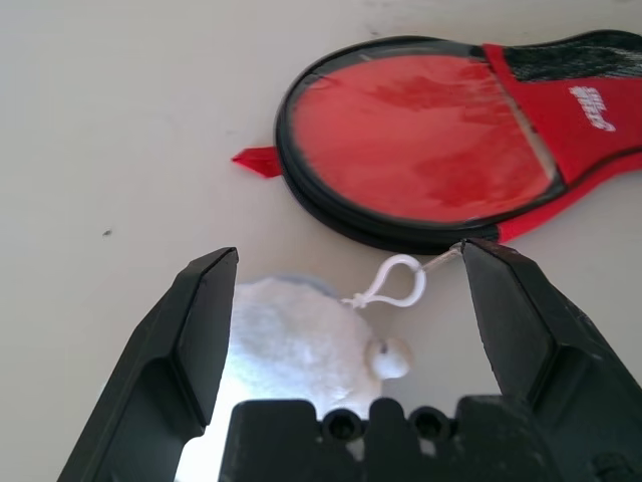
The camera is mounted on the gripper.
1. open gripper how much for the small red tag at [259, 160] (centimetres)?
2.6 centimetres
